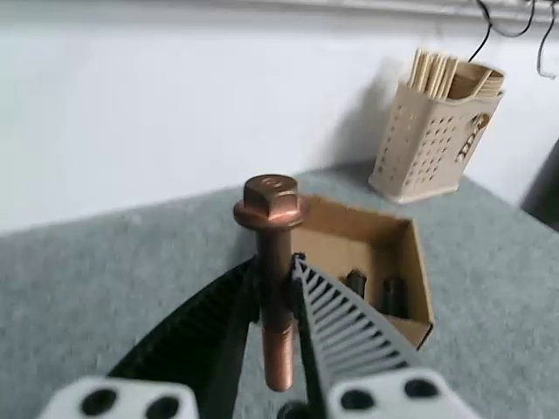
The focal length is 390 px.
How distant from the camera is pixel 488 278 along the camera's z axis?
0.463m

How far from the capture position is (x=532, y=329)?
409mm

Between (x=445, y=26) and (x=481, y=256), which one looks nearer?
(x=481, y=256)

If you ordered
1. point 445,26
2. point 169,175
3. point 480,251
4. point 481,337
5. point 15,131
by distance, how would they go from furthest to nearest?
point 445,26 → point 480,251 → point 169,175 → point 481,337 → point 15,131

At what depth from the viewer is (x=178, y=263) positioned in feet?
1.325

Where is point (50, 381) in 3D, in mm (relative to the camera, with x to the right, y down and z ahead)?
(-168, 127, 290)

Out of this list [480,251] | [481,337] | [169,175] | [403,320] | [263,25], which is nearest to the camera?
[403,320]

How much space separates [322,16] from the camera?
1.479 ft

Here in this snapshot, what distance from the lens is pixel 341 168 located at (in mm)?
619

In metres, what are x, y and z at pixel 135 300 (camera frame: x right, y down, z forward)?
(-0.131, 0.083, 0.360)

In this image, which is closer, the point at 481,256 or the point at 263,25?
the point at 263,25

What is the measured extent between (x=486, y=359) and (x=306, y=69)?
368mm

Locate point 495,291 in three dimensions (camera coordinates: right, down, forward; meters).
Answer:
(0.243, 0.093, 0.447)

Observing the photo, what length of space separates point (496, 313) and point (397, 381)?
40.9 cm

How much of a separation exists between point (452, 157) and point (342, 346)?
51.5 cm

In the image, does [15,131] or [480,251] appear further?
[480,251]

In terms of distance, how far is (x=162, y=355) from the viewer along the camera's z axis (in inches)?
3.52

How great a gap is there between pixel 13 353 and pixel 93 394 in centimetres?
29.3

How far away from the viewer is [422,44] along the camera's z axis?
0.558 m

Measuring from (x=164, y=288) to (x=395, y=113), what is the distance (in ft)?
1.155

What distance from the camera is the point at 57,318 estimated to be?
33.2 cm

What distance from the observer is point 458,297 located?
1.411ft

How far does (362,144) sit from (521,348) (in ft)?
1.157
